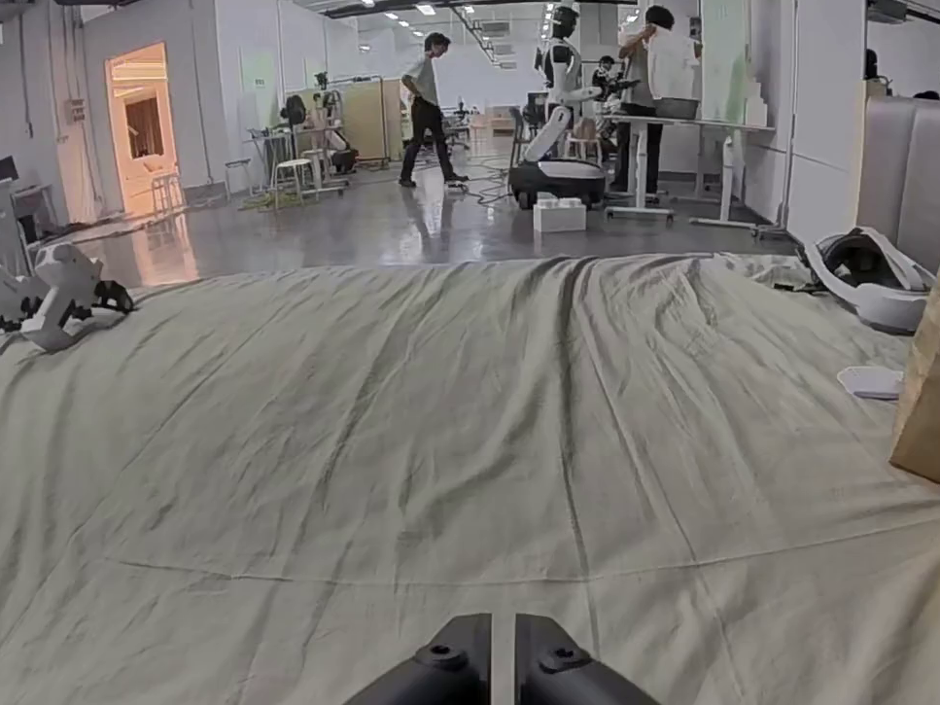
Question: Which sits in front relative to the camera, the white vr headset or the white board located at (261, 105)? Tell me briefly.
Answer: The white vr headset.

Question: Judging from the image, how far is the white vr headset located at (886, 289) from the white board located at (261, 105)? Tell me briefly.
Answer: Close to 7572 millimetres.

